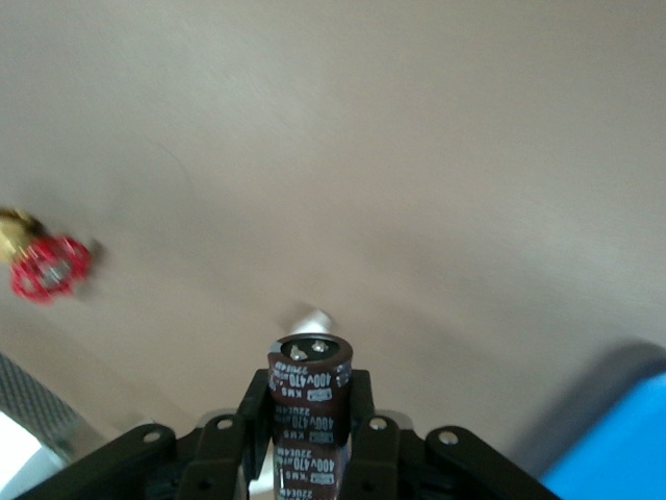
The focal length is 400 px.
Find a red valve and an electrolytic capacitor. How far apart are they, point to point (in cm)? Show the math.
Red valve: at (56, 260), depth ≈ 27.3 cm
Electrolytic capacitor: at (310, 364), depth ≈ 12.9 cm
Offset across the image ≈ 18.5 cm
Depth offset = 27.3 - 12.9 = 14.4 cm
Straight-line distance = √(offset across the image² + depth offset²) = √(18.5² + 14.4²) = 23.4 cm
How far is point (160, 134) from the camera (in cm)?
28.5
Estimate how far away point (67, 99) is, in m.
0.28
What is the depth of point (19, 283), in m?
0.27
